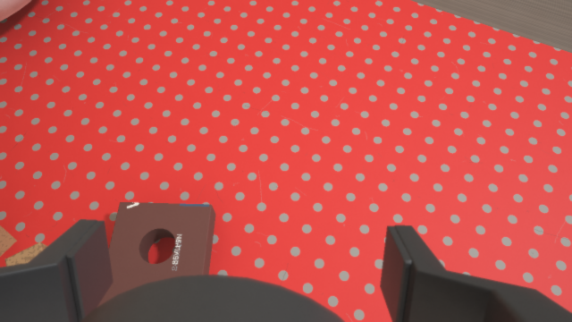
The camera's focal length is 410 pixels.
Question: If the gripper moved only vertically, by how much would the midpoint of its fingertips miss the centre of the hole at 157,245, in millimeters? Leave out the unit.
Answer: 78

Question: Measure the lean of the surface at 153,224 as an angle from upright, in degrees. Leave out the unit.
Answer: 89

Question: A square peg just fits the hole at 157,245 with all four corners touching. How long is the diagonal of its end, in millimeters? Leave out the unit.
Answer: 22

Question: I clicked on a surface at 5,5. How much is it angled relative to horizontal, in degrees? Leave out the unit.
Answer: 59

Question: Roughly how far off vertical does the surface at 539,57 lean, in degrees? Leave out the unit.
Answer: 90

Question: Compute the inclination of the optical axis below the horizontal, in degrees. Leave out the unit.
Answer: 62

